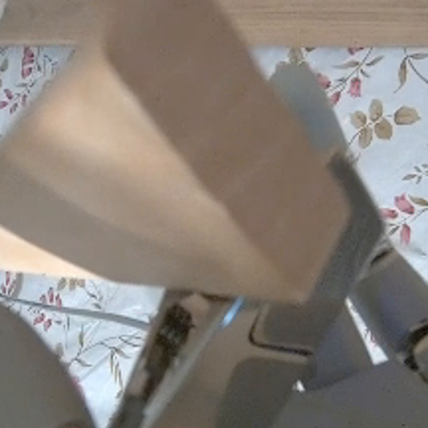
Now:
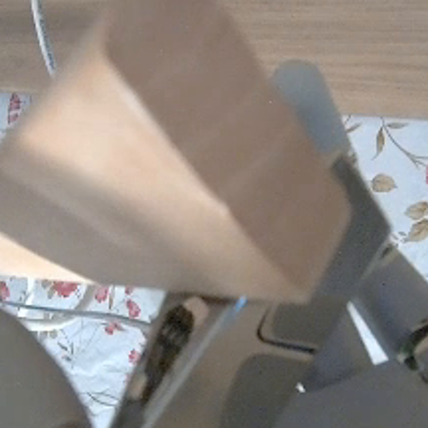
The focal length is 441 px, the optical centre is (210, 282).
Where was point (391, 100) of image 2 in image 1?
[415, 28]
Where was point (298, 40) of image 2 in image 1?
out of view
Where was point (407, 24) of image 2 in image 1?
out of view
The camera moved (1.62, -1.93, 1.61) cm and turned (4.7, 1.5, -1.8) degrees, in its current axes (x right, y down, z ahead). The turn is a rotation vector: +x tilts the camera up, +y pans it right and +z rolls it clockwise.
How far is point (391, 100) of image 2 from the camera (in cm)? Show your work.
Match in image 1: (415, 28)
Lens distortion: small, but non-square pixels can throw off triangulation
Estimated depth ≈ 44.6 cm
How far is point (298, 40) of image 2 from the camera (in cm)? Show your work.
Match in image 1: out of view, so can't triangulate
Estimated depth ≈ 41.3 cm
